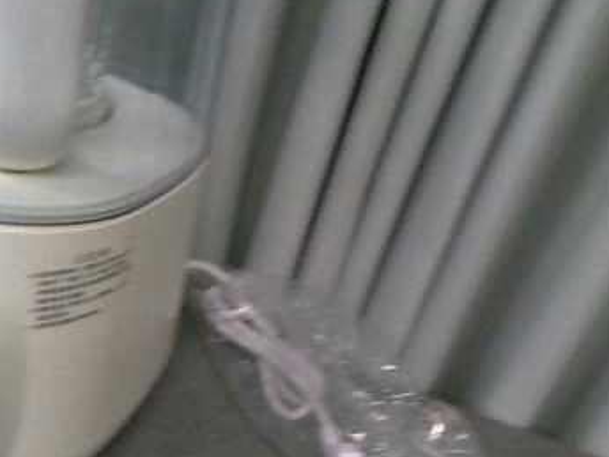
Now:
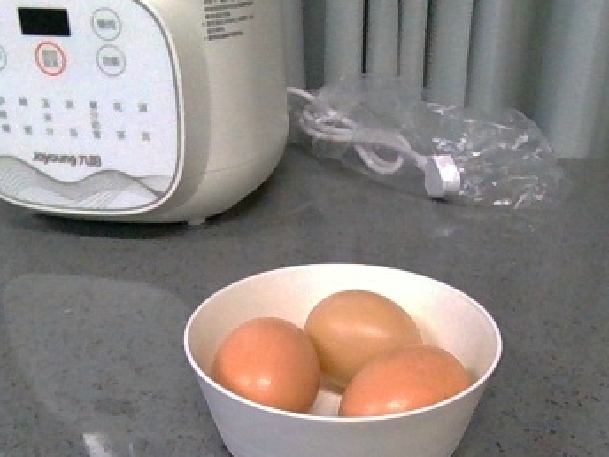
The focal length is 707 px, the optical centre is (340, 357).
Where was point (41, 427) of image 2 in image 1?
out of view
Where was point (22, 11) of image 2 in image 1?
out of view
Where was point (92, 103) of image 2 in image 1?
out of view
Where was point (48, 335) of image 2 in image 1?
out of view
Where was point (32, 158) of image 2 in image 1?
out of view
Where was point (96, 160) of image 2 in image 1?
out of view
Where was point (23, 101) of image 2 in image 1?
out of view
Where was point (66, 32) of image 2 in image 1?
out of view
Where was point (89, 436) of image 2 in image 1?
out of view
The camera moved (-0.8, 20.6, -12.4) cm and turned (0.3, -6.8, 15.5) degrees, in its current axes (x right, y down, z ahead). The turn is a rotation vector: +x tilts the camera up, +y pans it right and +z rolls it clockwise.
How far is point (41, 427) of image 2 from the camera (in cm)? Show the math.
Match in image 1: out of view, so can't triangulate
Depth by eye: about 29.4 cm
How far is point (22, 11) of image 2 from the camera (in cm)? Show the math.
Match in image 1: out of view, so can't triangulate
Depth by eye: about 39.3 cm
